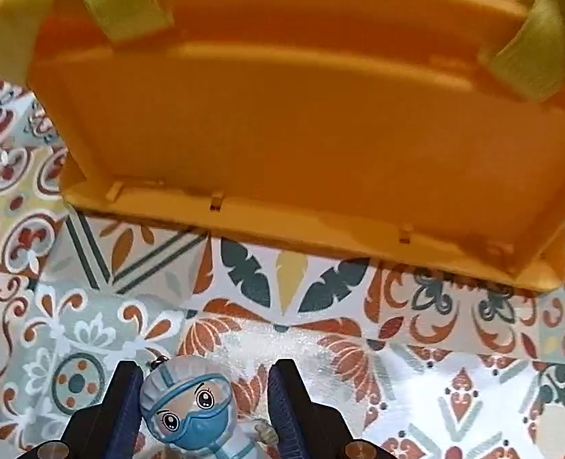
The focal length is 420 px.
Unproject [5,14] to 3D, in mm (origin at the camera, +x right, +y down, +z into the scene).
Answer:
(-87, -75, 104)

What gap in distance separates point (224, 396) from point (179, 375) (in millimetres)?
14

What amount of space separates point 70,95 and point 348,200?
130mm

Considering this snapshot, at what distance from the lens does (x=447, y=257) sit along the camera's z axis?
0.20 m

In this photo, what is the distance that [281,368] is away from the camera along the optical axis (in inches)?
4.53

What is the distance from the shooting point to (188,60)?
0.12m

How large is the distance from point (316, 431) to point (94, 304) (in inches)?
6.26

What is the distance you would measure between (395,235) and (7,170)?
263 mm

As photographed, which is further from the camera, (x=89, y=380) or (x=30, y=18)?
(x=89, y=380)

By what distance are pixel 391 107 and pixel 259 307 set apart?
0.11 meters

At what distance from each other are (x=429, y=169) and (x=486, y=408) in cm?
11.5

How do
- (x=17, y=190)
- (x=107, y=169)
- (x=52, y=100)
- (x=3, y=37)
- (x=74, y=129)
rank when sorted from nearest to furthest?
(x=3, y=37)
(x=52, y=100)
(x=74, y=129)
(x=107, y=169)
(x=17, y=190)

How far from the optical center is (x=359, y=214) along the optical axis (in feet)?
0.66

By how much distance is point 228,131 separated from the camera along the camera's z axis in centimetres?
16.3

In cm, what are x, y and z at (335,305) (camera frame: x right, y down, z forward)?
(2.6, 3.6, 20.1)

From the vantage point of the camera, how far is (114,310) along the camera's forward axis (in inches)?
7.87

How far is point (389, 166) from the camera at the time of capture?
163 mm

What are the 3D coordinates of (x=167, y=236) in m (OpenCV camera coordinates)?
(-0.062, 0.004, 0.222)

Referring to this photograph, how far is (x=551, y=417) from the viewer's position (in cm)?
16.7

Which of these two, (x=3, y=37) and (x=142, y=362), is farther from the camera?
(x=142, y=362)

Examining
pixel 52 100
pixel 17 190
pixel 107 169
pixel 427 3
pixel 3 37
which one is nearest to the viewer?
pixel 427 3

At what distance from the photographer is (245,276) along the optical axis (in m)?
0.21

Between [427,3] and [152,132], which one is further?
[152,132]
